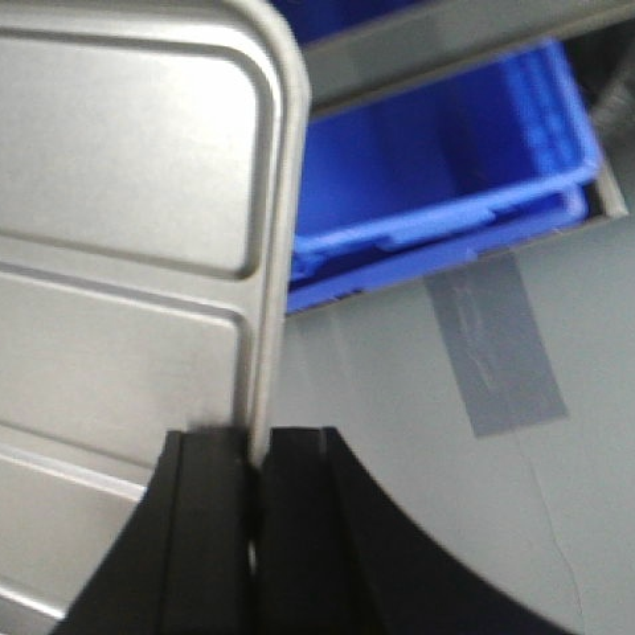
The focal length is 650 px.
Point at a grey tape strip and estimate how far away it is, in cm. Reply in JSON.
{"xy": [484, 311], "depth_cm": 99.2}
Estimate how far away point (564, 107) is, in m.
0.649
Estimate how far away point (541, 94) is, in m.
0.681
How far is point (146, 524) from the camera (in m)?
0.086
